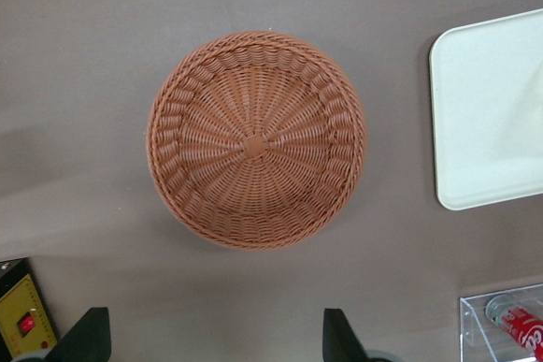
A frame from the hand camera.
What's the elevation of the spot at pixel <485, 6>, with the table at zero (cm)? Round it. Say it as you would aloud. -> zero centimetres
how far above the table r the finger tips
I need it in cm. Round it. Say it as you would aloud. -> thirty-nine centimetres
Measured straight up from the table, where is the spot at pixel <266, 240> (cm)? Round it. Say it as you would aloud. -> five centimetres
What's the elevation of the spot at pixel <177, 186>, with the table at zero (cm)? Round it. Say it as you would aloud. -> three centimetres
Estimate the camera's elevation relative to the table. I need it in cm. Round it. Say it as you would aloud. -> fifty-four centimetres
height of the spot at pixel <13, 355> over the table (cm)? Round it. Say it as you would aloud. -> eleven centimetres
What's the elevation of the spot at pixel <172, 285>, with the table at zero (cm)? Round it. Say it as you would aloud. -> zero centimetres
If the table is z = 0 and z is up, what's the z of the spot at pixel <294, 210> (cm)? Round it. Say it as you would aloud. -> two centimetres
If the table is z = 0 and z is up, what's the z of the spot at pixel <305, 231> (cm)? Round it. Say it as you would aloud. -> five centimetres
